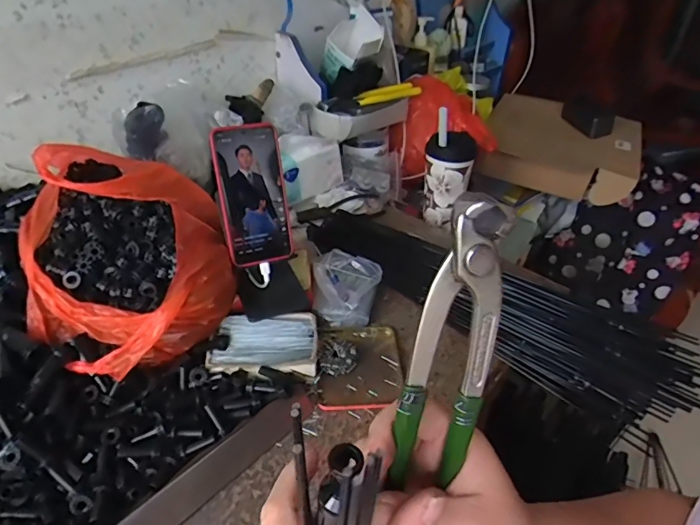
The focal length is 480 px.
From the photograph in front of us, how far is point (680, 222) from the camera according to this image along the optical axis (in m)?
1.184

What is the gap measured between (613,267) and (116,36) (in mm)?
1254

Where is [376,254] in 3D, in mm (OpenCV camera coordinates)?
(42, -12, 768)

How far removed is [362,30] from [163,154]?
46.3 centimetres

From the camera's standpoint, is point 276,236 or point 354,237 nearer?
point 276,236

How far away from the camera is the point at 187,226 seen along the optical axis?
22.12 inches

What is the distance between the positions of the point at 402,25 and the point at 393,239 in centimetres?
63.1

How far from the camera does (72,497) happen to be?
43.1 cm

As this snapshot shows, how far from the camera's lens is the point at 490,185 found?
3.637 ft

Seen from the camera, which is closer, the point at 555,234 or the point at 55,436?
the point at 55,436

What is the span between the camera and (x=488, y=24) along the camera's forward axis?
1.326 meters

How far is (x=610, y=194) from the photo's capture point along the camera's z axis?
39.04 inches

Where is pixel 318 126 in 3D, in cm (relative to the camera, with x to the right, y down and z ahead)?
(-5.9, -25.5, 89.8)

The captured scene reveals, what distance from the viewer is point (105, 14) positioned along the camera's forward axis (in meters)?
0.709

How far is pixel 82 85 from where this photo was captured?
2.388 ft

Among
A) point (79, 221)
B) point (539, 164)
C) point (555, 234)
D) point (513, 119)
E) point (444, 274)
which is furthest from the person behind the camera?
point (555, 234)

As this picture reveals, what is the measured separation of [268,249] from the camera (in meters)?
0.593

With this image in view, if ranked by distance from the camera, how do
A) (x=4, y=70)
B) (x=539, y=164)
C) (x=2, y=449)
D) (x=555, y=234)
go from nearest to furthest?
1. (x=2, y=449)
2. (x=4, y=70)
3. (x=539, y=164)
4. (x=555, y=234)

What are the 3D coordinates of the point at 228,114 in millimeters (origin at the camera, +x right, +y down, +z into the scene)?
(-199, -243, 786)

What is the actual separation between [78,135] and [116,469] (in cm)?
53.4

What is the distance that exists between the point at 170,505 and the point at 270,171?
0.365 meters

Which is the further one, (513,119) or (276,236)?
(513,119)

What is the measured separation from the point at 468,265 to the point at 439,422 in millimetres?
95
